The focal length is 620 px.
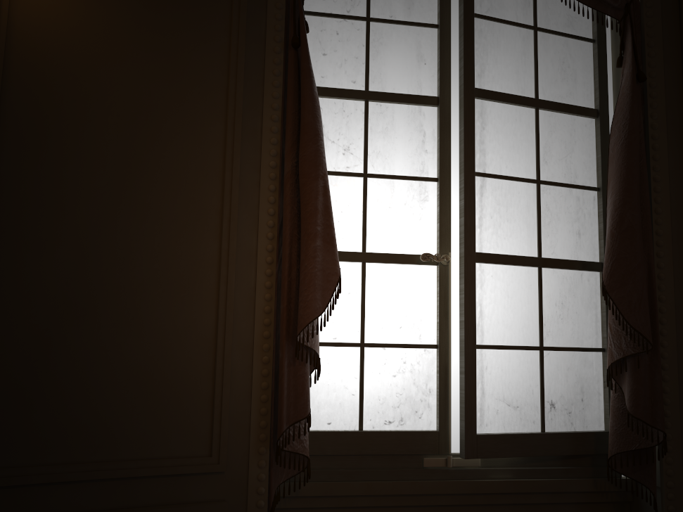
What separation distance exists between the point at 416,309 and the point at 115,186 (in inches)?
43.4

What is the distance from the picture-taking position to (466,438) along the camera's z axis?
2.10m

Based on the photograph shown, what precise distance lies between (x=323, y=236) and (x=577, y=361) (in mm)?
1114

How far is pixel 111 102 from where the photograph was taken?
1861 mm

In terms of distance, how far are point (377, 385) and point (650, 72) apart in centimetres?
150

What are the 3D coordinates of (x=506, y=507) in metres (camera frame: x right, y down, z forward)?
(0.60, 0.91, 2.20)

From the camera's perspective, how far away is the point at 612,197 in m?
2.14

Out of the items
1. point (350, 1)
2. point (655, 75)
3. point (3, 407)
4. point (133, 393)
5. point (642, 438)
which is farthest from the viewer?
point (350, 1)

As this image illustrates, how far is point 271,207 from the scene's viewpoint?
6.56 feet

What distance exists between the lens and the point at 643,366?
2029 millimetres

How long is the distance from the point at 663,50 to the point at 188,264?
1.85 metres

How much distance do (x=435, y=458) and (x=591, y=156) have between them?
4.35 ft

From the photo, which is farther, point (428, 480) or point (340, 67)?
point (340, 67)

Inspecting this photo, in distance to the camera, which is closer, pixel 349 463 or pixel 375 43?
pixel 349 463

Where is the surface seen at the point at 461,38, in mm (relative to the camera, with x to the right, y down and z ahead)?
(450, -813, 2348)

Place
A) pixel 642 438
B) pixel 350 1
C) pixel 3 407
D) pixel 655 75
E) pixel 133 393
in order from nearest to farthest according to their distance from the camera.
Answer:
pixel 3 407, pixel 133 393, pixel 642 438, pixel 655 75, pixel 350 1

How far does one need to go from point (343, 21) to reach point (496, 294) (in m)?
1.19

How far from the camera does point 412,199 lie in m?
2.35

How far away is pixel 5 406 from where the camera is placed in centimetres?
163

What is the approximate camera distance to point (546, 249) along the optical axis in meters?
2.33

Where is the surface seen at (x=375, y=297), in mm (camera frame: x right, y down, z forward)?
(124, 151, 2273)

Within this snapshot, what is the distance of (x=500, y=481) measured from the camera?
7.12 feet

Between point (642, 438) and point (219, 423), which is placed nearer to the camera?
point (219, 423)
